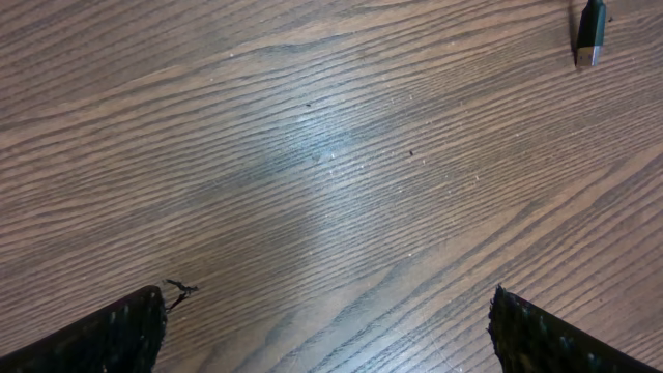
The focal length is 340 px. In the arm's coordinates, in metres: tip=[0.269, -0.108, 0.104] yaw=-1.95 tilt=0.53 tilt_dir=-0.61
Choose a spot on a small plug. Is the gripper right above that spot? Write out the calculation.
Small plug: pixel (593, 21)
Spot straight below the gripper: (306, 252)
Offset right in the picture ≈ 0.189 m
Offset up in the picture ≈ 0.154 m
Picture right, in the arm's axes = (cos(yaw), sin(yaw)) = (cos(-1.95), sin(-1.95)) = (-0.370, -0.929)
Picture up, in the arm's axes = (-sin(yaw), cos(yaw)) = (0.929, -0.370)
Move = offset right · picture right + offset up · picture up = 0.189 · (-0.370, -0.929) + 0.154 · (0.929, -0.370) = (0.073, -0.233) m
Target = tip + move = (0.269, -0.108) + (0.073, -0.233) = (0.342, -0.341) m
Length of the move = √(0.073² + (-0.233)²) = 0.244 m
Lined up (within 0.02 m)? 0.244 ≥ 0.02, so no
